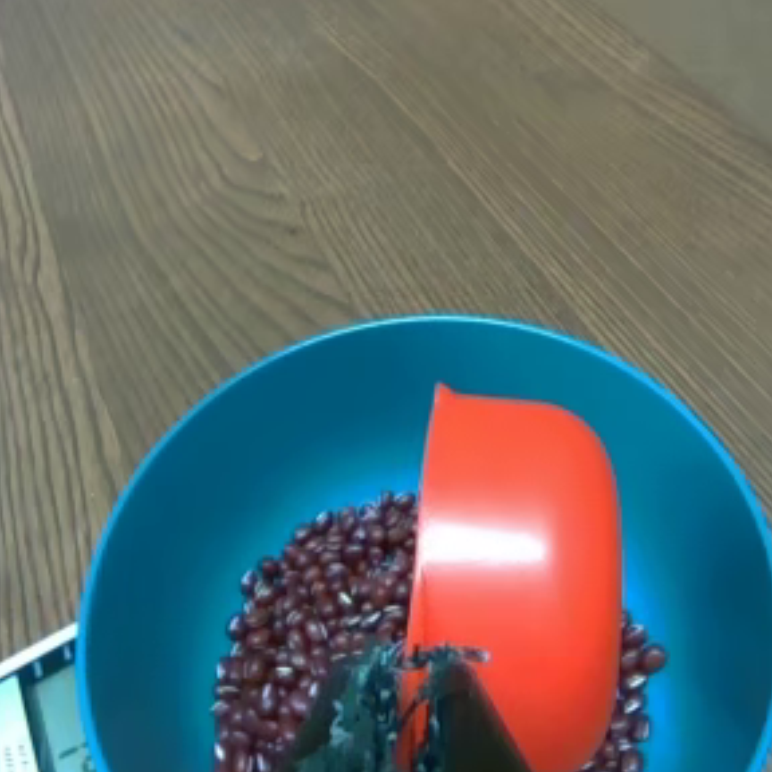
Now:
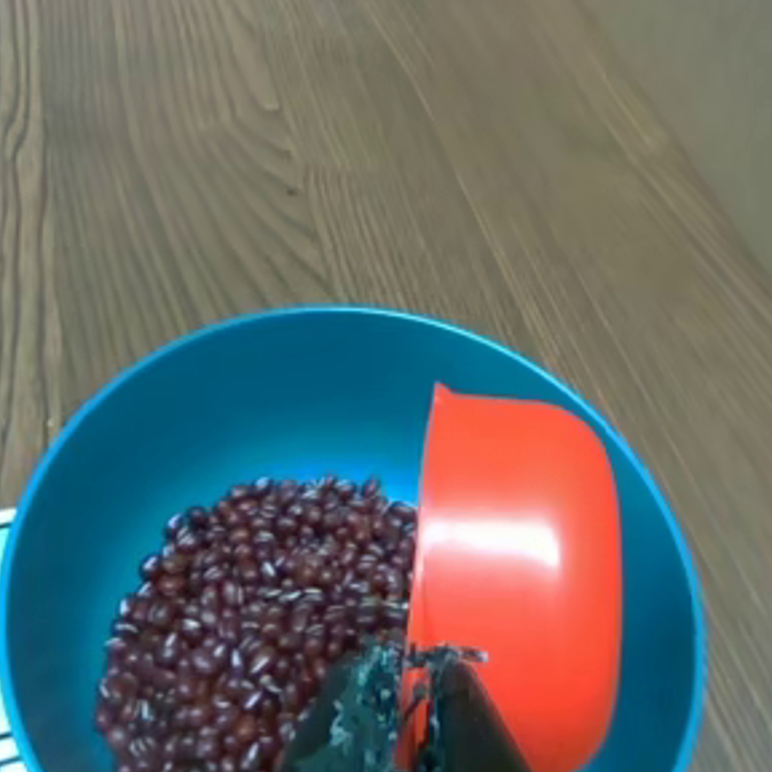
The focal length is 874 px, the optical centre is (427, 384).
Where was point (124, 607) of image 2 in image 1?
[220, 670]
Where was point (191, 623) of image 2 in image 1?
[284, 669]
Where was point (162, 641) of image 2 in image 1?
[260, 694]
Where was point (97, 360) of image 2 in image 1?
[154, 445]
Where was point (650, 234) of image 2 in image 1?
[656, 158]
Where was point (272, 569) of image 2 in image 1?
[348, 598]
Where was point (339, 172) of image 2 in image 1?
[334, 198]
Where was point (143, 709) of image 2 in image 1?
[258, 761]
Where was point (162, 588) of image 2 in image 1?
[251, 644]
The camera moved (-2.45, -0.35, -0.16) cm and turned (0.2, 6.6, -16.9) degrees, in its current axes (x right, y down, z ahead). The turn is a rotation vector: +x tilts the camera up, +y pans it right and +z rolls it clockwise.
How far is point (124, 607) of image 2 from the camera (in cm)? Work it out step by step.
Match in image 1: (220, 670)
Lens distortion: small
Without the rotation = (220, 670) rotated by (-0.2, -6.6, 16.9) degrees = (32, 594)
Parallax in x = 32 - 124 = -92 px
Pixels from centre = 32 - 427 = -395 px
Depth = (focal length × move right - pixels from centre × move ahead) / parallax = (874 × (-2.45) - (-395) × (-0.16)) / (-92) = (-2141.3 - 63.2) / (-92) = -2204.5 / (-92) = 24.0 cm
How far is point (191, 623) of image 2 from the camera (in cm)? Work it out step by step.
Match in image 1: (284, 669)
Lens distortion: small
Without the rotation = (284, 669) rotated by (-0.2, -6.6, 16.9) degrees = (99, 611)
Parallax in x = 99 - 191 = -92 px
Pixels from centre = 99 - 427 = -328 px
Depth = (focal length × move right - pixels from centre × move ahead) / parallax = (874 × (-2.45) - (-328) × (-0.16)) / (-92) = (-2141.3 - 52.48) / (-92) = -2193.78 / (-92) = 23.8 cm
